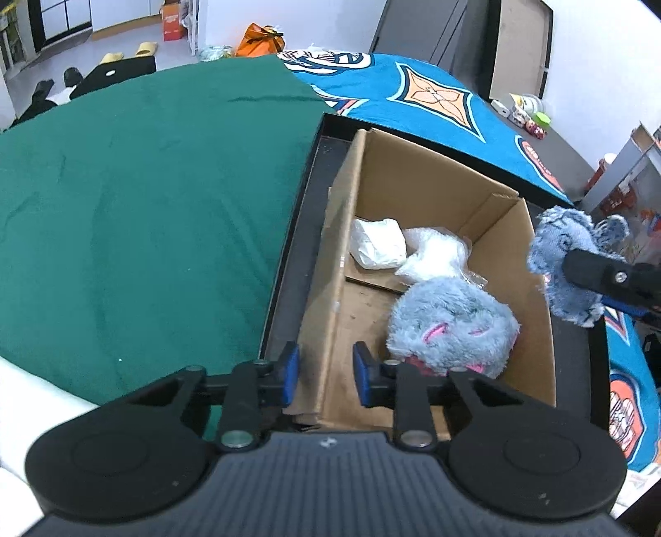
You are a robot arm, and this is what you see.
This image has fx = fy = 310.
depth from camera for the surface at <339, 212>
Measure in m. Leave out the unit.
0.173
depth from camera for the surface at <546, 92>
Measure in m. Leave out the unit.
0.658
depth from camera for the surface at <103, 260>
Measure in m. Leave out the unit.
0.215
